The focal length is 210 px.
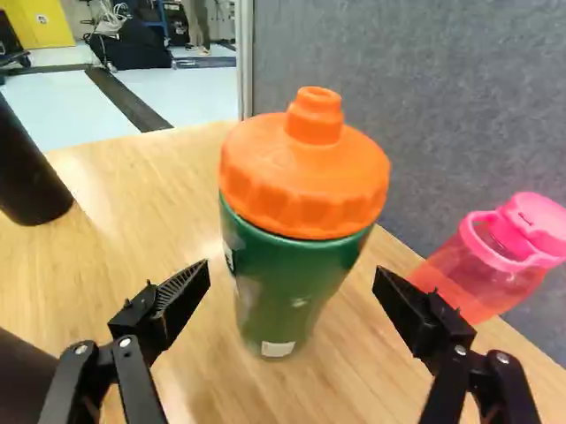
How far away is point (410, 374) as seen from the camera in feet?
0.69

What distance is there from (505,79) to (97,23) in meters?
4.35

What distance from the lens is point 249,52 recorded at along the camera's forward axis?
0.46m

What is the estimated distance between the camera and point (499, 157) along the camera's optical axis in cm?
23.0

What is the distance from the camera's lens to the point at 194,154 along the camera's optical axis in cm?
43.4

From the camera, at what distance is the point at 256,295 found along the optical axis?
0.360 ft

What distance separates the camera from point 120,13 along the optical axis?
2.75 metres

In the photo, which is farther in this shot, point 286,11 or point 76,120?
point 76,120

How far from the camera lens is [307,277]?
8.9cm

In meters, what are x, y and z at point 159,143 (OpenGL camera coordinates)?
(-0.276, 0.163, -0.442)

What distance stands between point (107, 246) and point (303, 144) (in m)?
0.31

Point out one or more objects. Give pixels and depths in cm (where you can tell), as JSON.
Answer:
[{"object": "tall black bottle", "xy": [26, 169]}, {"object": "green bottle", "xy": [296, 266], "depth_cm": 8.3}, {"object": "black cup", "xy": [18, 381]}, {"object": "table", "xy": [133, 222], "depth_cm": 29.9}, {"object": "grey divider", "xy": [398, 98], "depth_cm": 28.6}, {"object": "orange lid", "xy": [305, 177], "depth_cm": 6.7}]

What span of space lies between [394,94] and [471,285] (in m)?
0.26

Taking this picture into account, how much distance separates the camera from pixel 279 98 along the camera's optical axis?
0.46 m

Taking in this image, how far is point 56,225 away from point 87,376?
11.72 inches

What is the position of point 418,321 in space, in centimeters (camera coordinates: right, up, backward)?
(7.3, -5.8, -11.8)

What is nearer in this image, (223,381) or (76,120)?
(223,381)

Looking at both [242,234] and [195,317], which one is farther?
[195,317]
